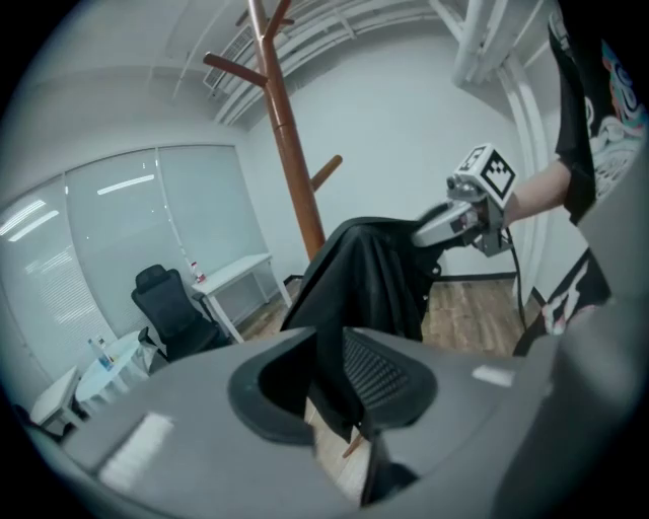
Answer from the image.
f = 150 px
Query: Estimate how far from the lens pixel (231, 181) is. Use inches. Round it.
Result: That's 72 inches.
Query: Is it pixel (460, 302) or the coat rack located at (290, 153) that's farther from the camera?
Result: It would be pixel (460, 302).
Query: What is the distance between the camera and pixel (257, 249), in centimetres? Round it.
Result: Depth: 221 centimetres.
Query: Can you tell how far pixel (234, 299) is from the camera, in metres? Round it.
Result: The depth is 1.81 metres.
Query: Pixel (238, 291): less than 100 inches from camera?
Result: Yes
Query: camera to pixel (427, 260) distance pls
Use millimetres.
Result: The depth is 215 millimetres.
